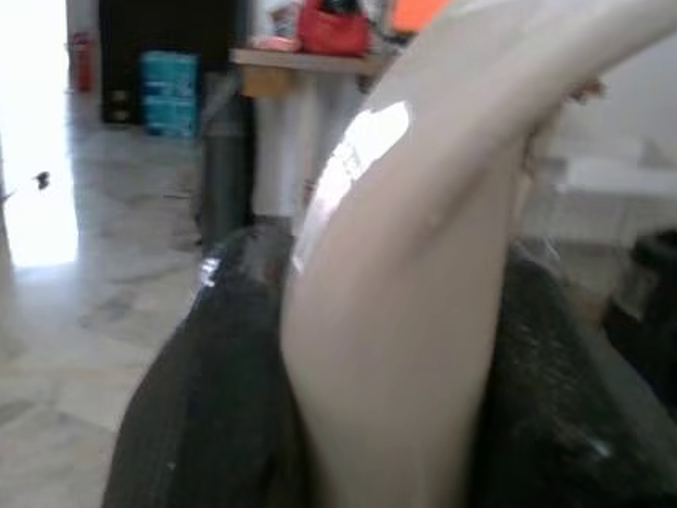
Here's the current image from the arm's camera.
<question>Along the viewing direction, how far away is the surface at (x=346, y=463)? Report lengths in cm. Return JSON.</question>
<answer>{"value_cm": 6.6}</answer>
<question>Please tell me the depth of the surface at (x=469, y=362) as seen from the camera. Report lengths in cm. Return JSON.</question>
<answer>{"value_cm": 6.5}</answer>
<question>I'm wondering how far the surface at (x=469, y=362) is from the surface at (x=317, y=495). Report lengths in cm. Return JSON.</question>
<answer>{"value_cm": 2.1}</answer>
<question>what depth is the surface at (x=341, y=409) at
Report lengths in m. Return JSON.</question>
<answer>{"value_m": 0.063}</answer>
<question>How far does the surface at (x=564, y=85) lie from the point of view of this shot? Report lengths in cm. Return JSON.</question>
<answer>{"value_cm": 9.1}</answer>
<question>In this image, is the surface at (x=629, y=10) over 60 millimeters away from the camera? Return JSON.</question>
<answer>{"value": true}</answer>
